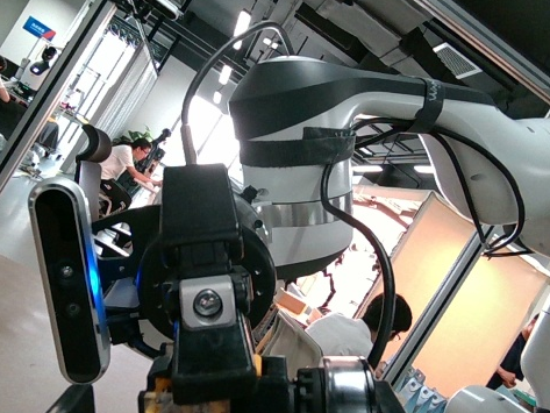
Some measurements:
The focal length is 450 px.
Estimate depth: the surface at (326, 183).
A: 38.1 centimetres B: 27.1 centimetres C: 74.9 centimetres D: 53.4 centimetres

A

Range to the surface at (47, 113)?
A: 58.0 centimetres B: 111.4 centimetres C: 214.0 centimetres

B

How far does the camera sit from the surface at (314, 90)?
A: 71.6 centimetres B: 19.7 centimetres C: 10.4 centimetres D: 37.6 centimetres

D

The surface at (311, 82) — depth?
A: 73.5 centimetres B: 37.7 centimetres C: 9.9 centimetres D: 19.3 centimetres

B

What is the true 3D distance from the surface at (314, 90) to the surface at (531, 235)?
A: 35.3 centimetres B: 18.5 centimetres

A

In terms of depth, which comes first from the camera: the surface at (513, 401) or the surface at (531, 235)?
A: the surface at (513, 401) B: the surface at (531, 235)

B

